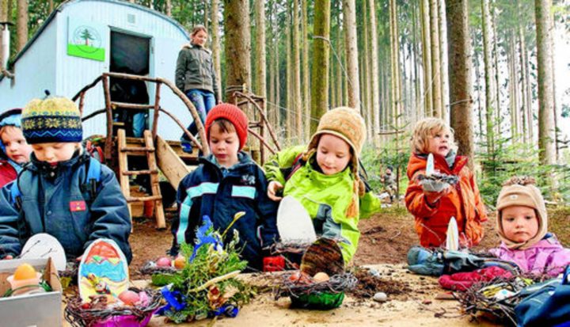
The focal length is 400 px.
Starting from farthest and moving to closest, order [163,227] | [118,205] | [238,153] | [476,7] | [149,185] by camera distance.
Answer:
[476,7] → [149,185] → [163,227] → [238,153] → [118,205]

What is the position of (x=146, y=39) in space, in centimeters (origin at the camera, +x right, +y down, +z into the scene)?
(-326, -292, 948)

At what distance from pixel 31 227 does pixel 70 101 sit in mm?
742

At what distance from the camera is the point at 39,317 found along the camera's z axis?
49.3 inches

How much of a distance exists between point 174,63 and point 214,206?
7729 mm

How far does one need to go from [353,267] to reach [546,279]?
92cm

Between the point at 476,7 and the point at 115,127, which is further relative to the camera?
the point at 476,7

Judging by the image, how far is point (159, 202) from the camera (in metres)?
5.92

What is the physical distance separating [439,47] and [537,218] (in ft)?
59.7

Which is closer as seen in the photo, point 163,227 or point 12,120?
point 12,120

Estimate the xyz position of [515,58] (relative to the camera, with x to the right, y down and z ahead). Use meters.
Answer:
(22.19, -10.05, 38.56)

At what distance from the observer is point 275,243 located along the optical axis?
6.82 feet

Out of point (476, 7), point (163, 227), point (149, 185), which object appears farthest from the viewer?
point (476, 7)

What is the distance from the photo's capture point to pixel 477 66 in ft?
145

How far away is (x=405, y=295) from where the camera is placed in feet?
6.62

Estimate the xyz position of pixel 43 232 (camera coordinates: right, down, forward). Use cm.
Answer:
(-135, 38, 224)

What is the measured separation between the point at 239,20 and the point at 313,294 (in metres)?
5.53

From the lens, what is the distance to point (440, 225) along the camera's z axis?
3.20 meters

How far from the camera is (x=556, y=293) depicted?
1.20 meters

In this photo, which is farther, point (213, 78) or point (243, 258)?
point (213, 78)

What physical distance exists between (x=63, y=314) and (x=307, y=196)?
136 cm

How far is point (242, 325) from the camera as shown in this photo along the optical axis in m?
1.53

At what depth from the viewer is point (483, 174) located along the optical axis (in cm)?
823
